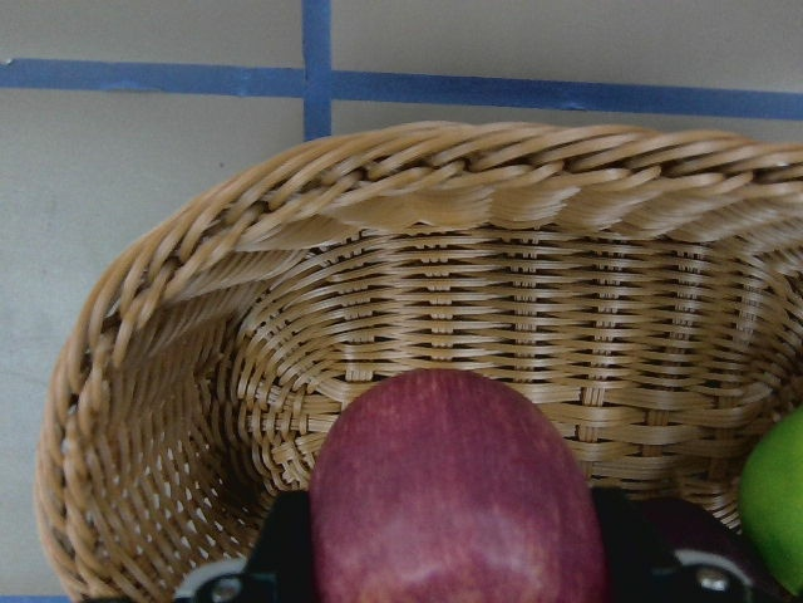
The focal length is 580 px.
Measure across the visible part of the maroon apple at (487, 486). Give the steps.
Real size ≈ 6.7 cm
Endpoints: (310, 486), (586, 486)
Size in the image = 586 − 310 = 276 px
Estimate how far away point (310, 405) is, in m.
0.243
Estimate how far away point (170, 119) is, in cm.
20.8
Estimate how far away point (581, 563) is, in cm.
12.2
